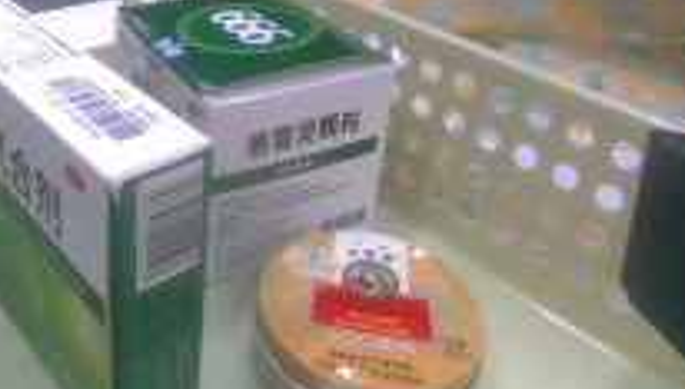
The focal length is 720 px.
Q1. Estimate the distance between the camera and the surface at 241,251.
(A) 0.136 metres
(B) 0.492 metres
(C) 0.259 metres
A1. C

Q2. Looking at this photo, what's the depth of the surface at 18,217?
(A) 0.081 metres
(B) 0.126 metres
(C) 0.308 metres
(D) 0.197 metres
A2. D

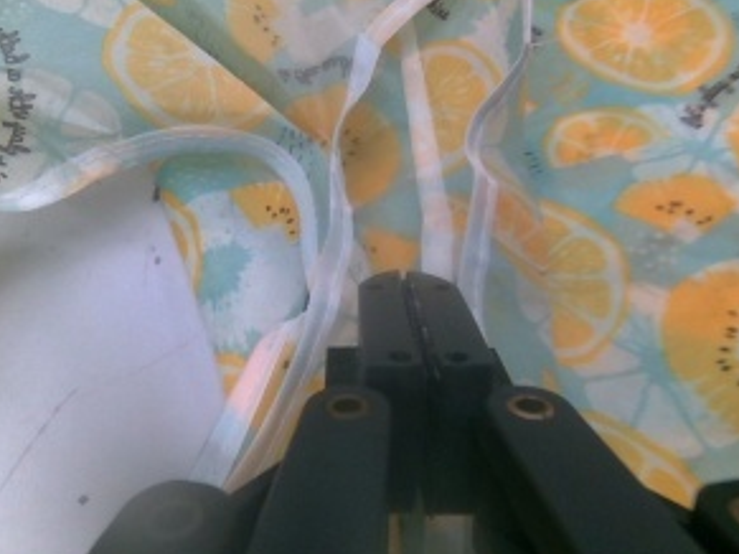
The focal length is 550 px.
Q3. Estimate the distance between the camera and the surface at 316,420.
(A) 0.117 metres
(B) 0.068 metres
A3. B

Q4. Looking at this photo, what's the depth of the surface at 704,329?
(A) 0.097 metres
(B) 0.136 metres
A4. B

